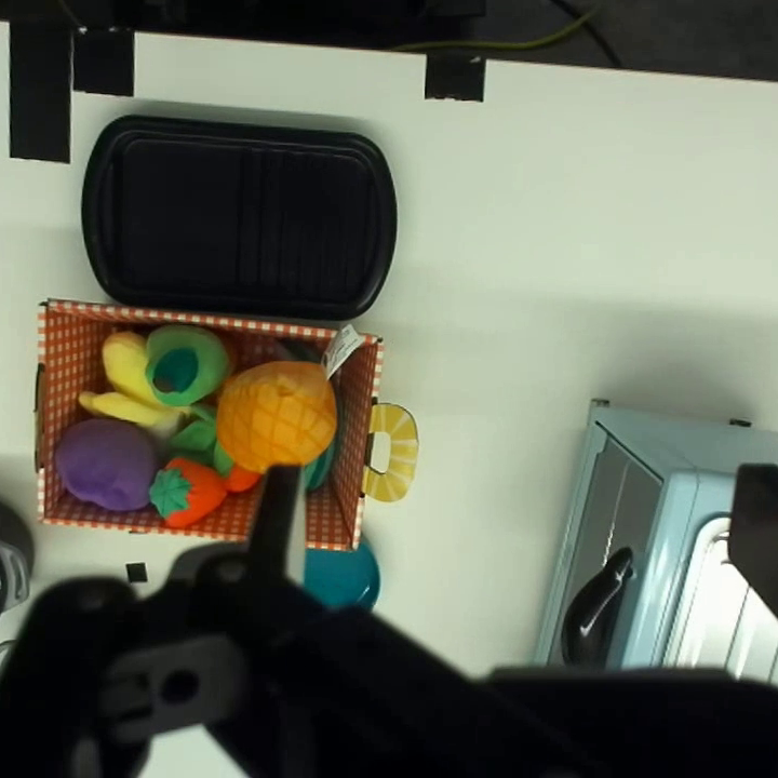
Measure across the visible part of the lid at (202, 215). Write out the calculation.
Actual size ≈ 25.9 cm
Endpoints: (83, 206), (394, 231)
Size in the image = √((394 − 83)² + (231 − 206)²) = 312 px
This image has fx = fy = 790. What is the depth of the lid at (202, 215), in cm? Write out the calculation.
Distance = focal length × actual size / size in the image = 790 × 25.9 / 312 = 65.6 cm
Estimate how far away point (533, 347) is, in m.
0.723
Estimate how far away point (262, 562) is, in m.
0.119
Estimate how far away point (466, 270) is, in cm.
70.6
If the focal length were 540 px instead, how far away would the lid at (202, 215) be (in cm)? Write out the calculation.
Distance = focal length × actual size / size in the image = 540 × 25.9 / 312 = 44.8 cm
